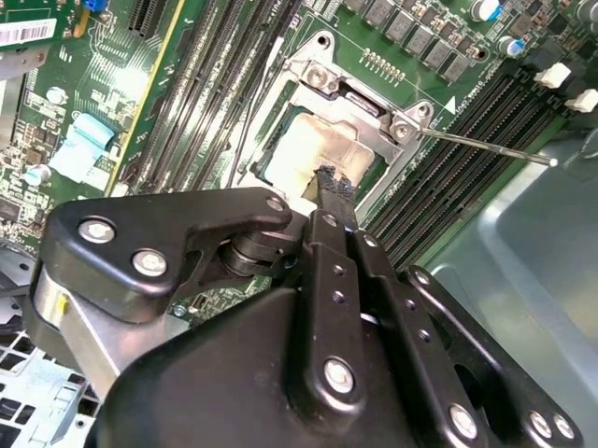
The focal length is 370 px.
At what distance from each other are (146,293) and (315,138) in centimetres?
12.3

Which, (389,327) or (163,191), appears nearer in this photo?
(389,327)

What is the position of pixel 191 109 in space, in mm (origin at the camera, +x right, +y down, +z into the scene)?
(-49, -52, 170)

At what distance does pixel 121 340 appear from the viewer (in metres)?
0.066

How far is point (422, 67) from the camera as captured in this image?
16.2cm

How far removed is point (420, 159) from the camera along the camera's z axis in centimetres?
18.5

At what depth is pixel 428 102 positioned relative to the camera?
170 mm

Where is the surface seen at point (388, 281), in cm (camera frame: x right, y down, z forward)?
(2.5, 1.6, 10.0)

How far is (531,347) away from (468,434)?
103 mm

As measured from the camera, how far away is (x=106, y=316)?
6.9 cm

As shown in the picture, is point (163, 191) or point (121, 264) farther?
point (163, 191)

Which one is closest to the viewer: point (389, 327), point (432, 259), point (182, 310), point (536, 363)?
point (389, 327)

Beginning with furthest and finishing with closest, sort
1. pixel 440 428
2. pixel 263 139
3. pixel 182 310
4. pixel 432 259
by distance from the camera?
1. pixel 182 310
2. pixel 432 259
3. pixel 263 139
4. pixel 440 428

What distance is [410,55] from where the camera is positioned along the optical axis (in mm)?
159

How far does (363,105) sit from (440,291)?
90mm

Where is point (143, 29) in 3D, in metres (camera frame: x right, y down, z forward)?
(-0.061, -0.077, 0.146)

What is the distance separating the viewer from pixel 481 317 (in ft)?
0.561

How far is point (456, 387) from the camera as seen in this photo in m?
0.072

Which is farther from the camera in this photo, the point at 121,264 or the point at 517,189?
the point at 517,189

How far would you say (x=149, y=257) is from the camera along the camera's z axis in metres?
0.071

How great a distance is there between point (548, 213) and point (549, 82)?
0.188 ft

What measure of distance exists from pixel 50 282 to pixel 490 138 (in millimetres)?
184

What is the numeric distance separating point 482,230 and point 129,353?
0.606ft
